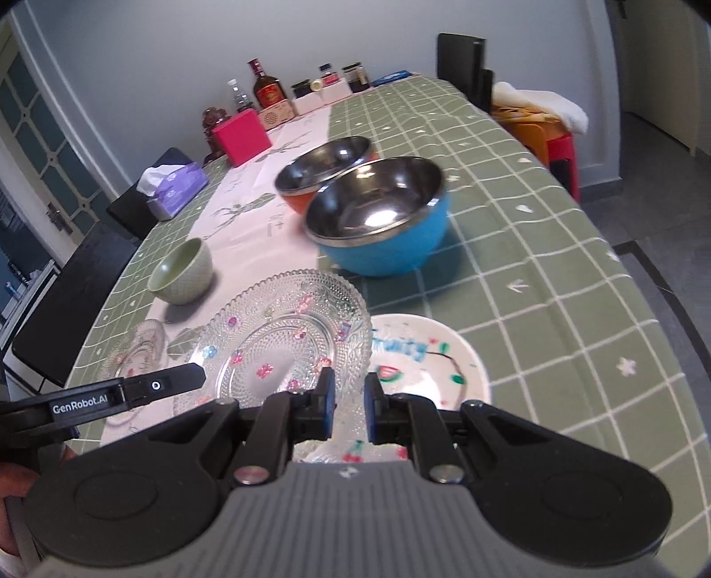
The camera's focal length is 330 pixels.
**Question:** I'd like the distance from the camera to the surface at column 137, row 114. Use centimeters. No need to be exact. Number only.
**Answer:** 98

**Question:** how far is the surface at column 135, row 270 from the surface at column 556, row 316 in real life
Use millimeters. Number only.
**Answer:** 736

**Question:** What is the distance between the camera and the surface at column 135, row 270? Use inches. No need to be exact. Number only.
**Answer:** 24

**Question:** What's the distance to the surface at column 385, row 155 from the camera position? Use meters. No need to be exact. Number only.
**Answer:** 0.49

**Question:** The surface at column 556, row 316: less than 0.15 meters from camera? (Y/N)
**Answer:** N.

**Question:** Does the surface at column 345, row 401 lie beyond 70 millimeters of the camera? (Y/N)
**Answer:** Y.

